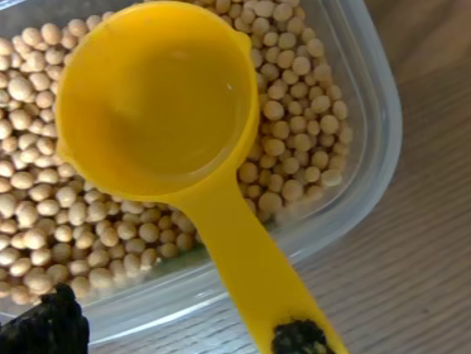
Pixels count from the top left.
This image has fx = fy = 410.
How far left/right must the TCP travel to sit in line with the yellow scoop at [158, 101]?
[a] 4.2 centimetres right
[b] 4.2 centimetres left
b

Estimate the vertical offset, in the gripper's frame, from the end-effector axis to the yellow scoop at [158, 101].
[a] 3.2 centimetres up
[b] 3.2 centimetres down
a

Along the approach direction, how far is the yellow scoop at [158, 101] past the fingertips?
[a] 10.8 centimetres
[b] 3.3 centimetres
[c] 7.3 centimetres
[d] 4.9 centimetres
c

